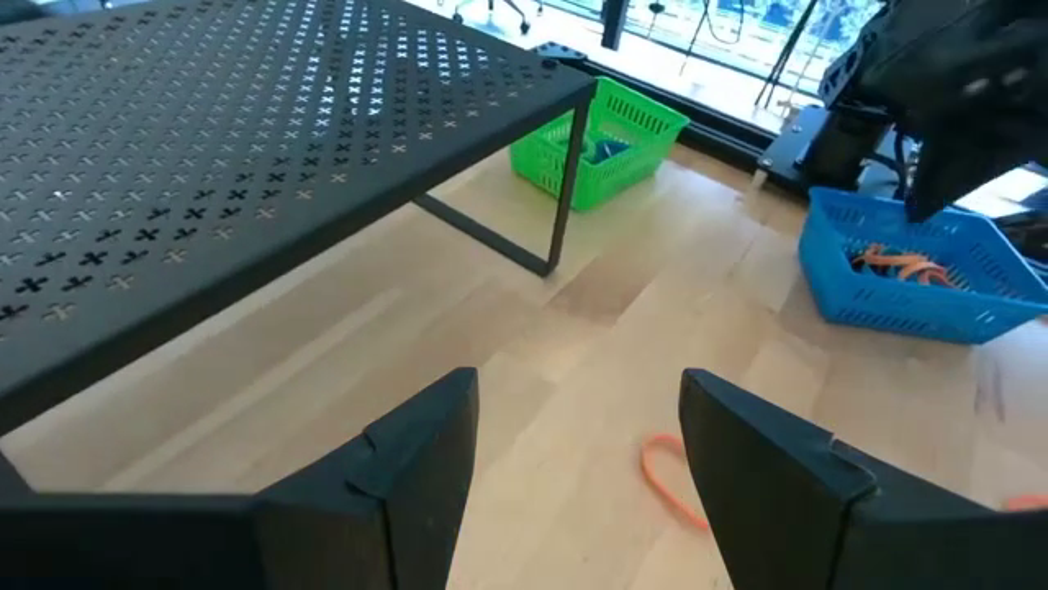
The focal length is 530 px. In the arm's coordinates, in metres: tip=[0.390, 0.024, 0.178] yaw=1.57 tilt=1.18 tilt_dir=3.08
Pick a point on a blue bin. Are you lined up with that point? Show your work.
Blue bin: at (970, 313)
Going straight down, the gripper lands: below the image
Error right in the image ≈ 0.329 m
Error up in the image ≈ 0.204 m
Image right, in the arm's axes = (cos(yaw), sin(yaw)) = (cos(1.57), sin(1.57)) = (0.001, 1.000)
Image up, in the arm's axes = (-sin(yaw), cos(yaw)) = (-1.000, 0.001)
Move = error right × image right + error up × image up = 0.329 × (0.001, 1.000) + 0.204 × (-1.000, 0.001) = (-0.204, 0.329) m
Target = tip + move = (0.390, 0.024) + (-0.204, 0.329) = (0.186, 0.353) m
Length of the move = √((-0.204)² + 0.329²) = 0.387 m
Lined up (within 0.02 m)? 0.387 ≥ 0.02, so no
